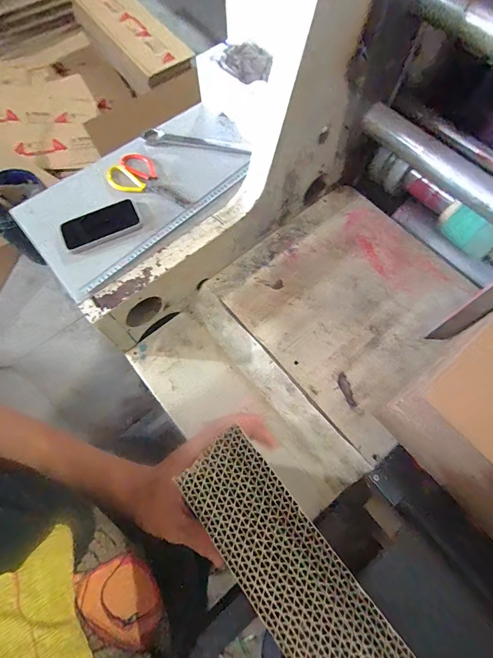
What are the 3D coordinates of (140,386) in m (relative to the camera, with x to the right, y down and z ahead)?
(-0.454, 0.247, 1.480)

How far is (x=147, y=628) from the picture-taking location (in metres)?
0.321

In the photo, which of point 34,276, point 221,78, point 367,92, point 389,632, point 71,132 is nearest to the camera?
point 389,632

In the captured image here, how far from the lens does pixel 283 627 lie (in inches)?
8.62

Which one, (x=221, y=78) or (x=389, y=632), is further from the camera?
(x=221, y=78)

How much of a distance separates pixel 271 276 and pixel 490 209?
0.432m

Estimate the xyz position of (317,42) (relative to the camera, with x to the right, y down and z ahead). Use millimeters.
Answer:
(104, -415, 499)

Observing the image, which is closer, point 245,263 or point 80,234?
point 80,234

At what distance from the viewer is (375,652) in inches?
8.39

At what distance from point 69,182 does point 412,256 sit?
812mm

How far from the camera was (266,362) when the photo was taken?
0.744m

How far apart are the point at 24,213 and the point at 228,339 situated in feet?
1.650

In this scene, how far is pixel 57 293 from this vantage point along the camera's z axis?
5.701 ft

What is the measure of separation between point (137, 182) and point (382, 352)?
25.64 inches

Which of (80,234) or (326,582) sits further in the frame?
(80,234)

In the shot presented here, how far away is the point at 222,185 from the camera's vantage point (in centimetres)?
75.2

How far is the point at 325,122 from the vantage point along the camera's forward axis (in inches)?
26.37

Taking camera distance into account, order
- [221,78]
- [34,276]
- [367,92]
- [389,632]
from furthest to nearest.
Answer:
[34,276] → [221,78] → [367,92] → [389,632]

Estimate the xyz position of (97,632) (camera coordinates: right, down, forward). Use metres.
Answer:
(-0.116, 0.236, 0.267)

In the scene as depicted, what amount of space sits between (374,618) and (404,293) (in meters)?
0.686

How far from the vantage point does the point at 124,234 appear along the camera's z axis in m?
0.710

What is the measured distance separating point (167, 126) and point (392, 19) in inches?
20.60

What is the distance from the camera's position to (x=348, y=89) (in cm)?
62.7
